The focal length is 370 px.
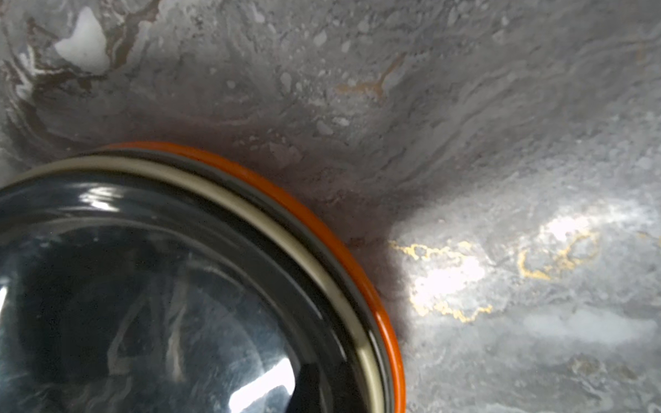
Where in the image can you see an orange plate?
(380, 311)

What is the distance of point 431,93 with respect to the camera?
0.099 m

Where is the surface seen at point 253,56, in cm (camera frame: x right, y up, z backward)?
(-2.3, 4.2, -10.7)

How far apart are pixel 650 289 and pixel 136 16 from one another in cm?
16.8

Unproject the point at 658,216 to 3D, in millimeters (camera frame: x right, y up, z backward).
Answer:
(86, -2, -98)

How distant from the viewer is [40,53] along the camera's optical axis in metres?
0.125

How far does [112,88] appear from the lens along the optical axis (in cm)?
12.3

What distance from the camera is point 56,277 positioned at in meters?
0.120

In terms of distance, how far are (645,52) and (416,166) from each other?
58mm

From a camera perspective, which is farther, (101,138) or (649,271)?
(101,138)

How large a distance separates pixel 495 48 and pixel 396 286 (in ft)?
0.243

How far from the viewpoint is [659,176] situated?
9.4 centimetres

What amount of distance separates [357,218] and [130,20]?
93 mm

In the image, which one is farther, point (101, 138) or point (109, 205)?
point (101, 138)

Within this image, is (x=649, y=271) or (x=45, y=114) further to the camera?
(x=45, y=114)

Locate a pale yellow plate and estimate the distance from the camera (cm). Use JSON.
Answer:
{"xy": [258, 218], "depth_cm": 9.5}

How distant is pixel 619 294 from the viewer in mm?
109

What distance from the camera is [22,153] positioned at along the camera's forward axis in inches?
5.72

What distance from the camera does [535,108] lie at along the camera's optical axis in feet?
0.310
